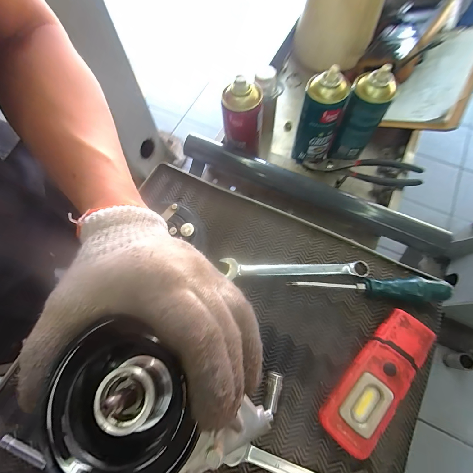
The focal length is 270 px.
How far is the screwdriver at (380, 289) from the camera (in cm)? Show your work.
Edge pixels: (290, 281), (452, 294)
Actual span across the line of sight ~ 20.5 cm
Apparent span = sqrt((452 - 290)**2 + (294 - 281)**2) = 163 px
Distance from the camera = focal length * actual span / apparent span = 270 * 20.5 / 163 = 34.0 cm
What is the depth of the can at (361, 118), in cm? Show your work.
Edge pixels: (385, 64), (343, 160)
Actual span across the line of sight ~ 17.3 cm
Apparent span = sqrt((385 - 343)**2 + (160 - 64)**2) = 105 px
Distance from the camera = focal length * actual span / apparent span = 270 * 17.3 / 105 = 44.5 cm
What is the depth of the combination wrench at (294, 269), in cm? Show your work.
Edge pixels: (228, 269), (369, 269)
Actual span across the line of sight ~ 19.3 cm
Apparent span = 369 - 228 = 141 px
Distance from the camera = focal length * actual span / apparent span = 270 * 19.3 / 141 = 37.0 cm
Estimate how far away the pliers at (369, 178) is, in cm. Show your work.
Edge pixels: (303, 167), (423, 168)
Actual span across the line of sight ~ 21.2 cm
Apparent span = sqrt((423 - 303)**2 + (168 - 167)**2) = 120 px
Distance from the camera = focal length * actual span / apparent span = 270 * 21.2 / 120 = 47.7 cm
